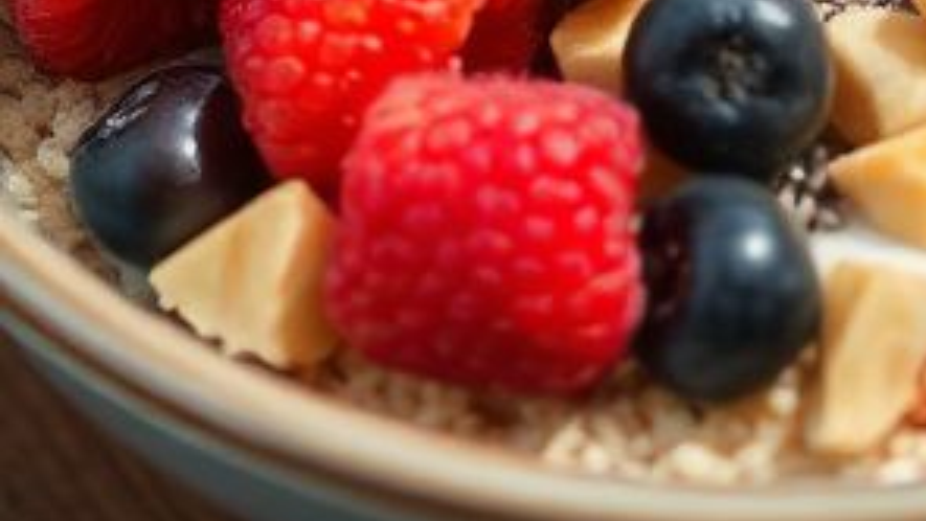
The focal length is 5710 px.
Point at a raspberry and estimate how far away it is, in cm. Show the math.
Position in the image: (491, 233)
Opposite edges: (484, 80), (497, 384)
Size in the image = sqrt((497 - 484)^2 + (384 - 80)^2) = 304 px
Real size ≈ 1.9 cm
Depth = focal length * real size / size in the image = 5710 * 1.9 / 304 = 35.7 cm
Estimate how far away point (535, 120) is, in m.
0.361
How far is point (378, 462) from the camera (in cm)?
34.7
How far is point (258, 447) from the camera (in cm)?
34.9
